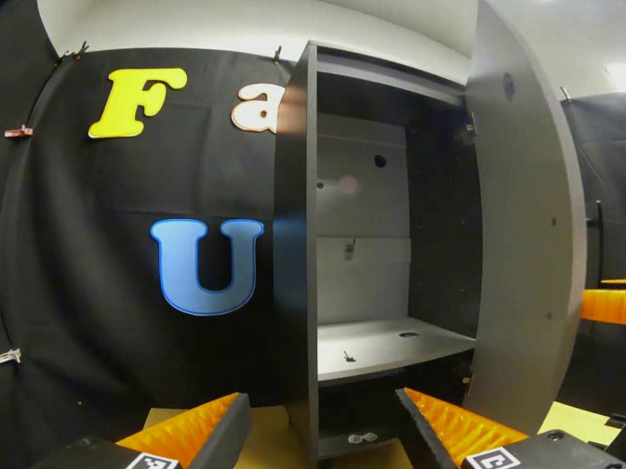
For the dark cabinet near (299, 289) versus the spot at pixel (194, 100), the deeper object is the spot at pixel (194, 100).
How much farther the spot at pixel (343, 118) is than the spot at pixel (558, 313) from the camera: 44.2cm.
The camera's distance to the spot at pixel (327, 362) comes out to 45.5cm.
